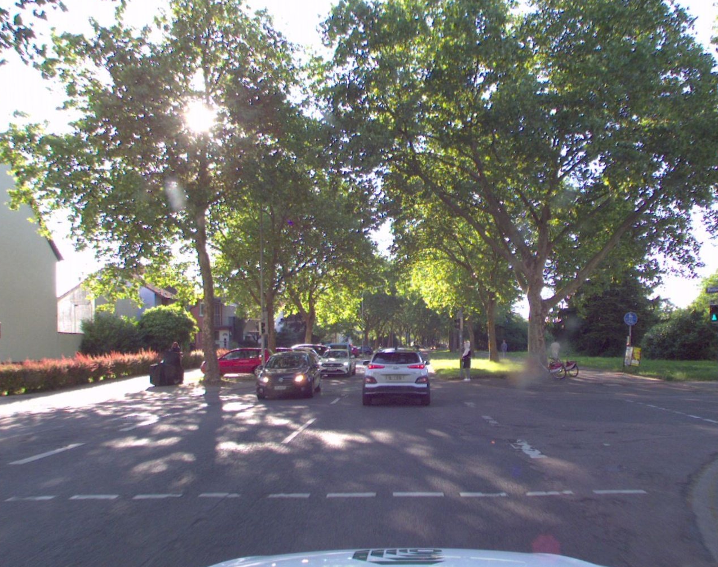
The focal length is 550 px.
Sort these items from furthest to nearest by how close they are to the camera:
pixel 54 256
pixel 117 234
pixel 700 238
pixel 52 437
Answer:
1. pixel 54 256
2. pixel 700 238
3. pixel 117 234
4. pixel 52 437

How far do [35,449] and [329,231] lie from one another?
86.9ft

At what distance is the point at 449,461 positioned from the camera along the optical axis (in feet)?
23.4

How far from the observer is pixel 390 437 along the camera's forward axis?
9251 millimetres

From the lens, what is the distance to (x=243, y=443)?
8997 millimetres

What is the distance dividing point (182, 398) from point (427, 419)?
10.2 meters

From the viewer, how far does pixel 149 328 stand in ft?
132

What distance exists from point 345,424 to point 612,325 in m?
48.1

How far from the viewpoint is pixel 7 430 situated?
1202 centimetres

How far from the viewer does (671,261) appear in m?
25.2

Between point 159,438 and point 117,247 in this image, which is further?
point 117,247

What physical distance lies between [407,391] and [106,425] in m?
6.83

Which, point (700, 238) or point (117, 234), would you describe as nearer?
point (117, 234)

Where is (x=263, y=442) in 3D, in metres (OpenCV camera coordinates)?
(-1.58, 2.64, 9.05)

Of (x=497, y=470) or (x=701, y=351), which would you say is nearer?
(x=497, y=470)

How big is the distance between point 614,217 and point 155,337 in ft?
102

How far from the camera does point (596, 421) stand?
34.7 feet

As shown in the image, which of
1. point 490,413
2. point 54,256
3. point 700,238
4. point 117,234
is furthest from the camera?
point 54,256

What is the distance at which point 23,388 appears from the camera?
21678mm

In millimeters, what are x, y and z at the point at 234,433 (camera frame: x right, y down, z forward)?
(-2264, 2747, 9975)

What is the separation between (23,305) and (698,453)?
109ft

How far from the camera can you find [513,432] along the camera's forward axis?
30.7ft

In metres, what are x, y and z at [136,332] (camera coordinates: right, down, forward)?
(-15.09, 3.40, 38.13)
